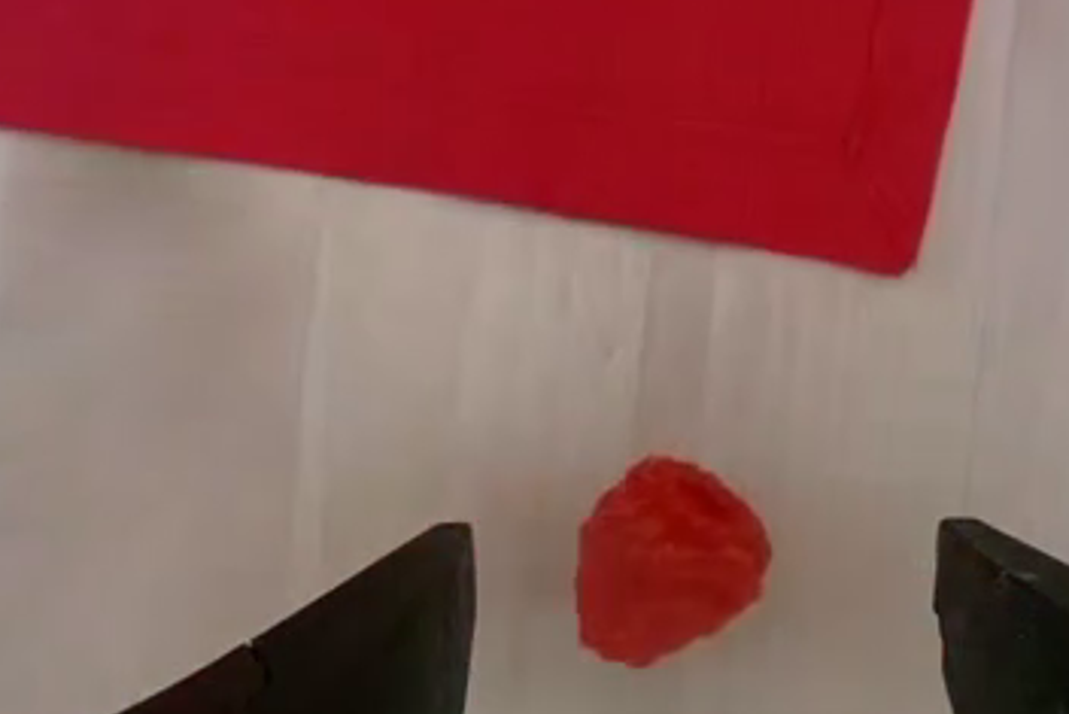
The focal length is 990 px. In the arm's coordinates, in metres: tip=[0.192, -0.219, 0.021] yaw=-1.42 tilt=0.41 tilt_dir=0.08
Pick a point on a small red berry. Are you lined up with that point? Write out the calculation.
Small red berry: pixel (672, 560)
Where the gripper would land: (675, 563)
Gap right in the image ≈ 0.000 m
Gap up in the image ≈ 0.000 m
Image right, in the arm's axes = (cos(yaw), sin(yaw)) = (cos(-1.42), sin(-1.42)) = (0.150, -0.989)
Image up, in the arm's axes = (-sin(yaw), cos(yaw)) = (0.989, 0.150)
Move = gap right · image right + gap up · image up = 0.000 · (0.150, -0.989) + 0.000 · (0.989, 0.150) = (0.000, 0.000) m
Goal = tip + move = (0.192, -0.219) + (0.000, 0.000) = (0.192, -0.219) m
Length of the move = √(0.000² + 0.000²) = 0.000 m
Lined up (within 0.02 m)? 0.000 < 0.02, so yes
